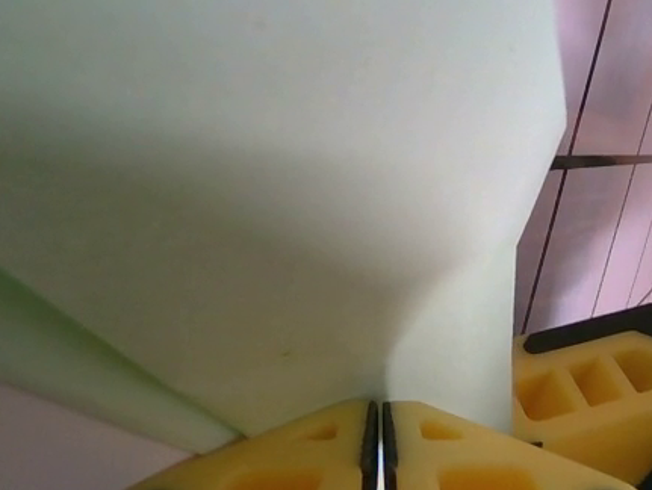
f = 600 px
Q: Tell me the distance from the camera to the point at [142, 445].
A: about 2.7 inches
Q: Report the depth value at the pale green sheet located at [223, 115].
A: about 2.3 inches
